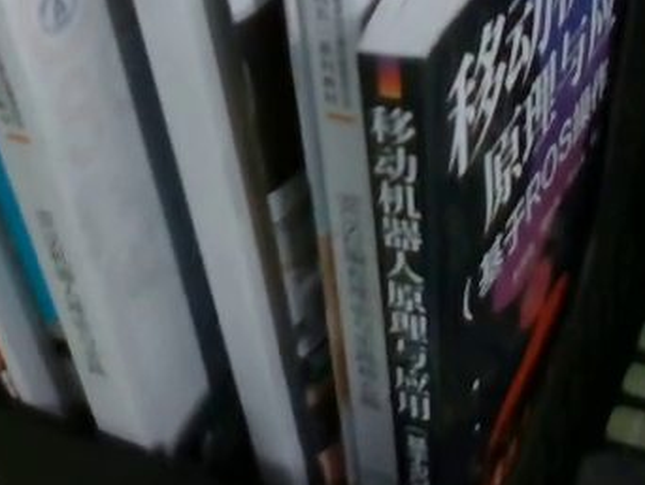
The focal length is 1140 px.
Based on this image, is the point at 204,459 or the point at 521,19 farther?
the point at 204,459

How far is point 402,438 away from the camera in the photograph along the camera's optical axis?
298mm

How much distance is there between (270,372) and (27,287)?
7.4 cm

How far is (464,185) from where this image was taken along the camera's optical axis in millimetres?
248

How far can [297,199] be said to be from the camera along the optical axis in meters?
0.28

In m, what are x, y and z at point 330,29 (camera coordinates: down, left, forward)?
(-0.043, -0.002, 0.228)

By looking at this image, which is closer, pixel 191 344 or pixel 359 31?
pixel 359 31

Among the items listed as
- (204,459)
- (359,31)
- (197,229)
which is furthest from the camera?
(204,459)

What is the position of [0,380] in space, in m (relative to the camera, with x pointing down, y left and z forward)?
(0.042, 0.098, 0.343)

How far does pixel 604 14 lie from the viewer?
12.00 inches

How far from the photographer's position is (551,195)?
31.0cm

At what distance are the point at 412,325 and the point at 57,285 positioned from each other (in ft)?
0.30

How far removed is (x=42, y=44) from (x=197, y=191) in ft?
0.18

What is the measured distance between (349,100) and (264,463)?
5.75 inches

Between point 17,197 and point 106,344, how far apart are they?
0.05m

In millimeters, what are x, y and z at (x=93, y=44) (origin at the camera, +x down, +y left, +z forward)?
(-44, 51, 250)

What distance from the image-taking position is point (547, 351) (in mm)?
358

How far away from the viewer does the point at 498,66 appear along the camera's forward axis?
245 mm

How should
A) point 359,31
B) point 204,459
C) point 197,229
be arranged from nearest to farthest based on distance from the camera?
point 359,31, point 197,229, point 204,459

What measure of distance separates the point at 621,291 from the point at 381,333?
177 mm

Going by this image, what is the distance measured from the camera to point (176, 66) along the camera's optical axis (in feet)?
0.80

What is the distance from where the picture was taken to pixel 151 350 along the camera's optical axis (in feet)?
1.03

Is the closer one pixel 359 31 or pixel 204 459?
pixel 359 31
